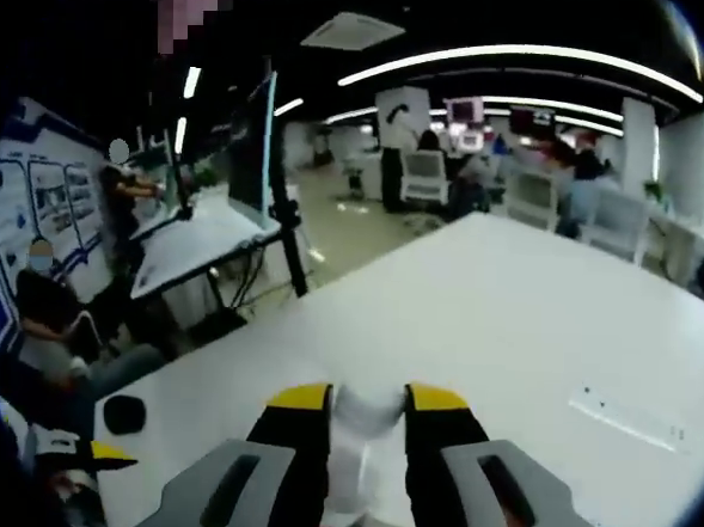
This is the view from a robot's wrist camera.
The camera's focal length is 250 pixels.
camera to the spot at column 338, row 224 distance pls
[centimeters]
roughly 333.6 cm
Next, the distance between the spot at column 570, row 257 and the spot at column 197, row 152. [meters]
roughly 5.547 m
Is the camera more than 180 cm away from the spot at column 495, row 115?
yes
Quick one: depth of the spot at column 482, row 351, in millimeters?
roughly 299 mm
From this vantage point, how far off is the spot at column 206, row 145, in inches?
roughly 160.2 in
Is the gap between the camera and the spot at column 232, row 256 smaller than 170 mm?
no
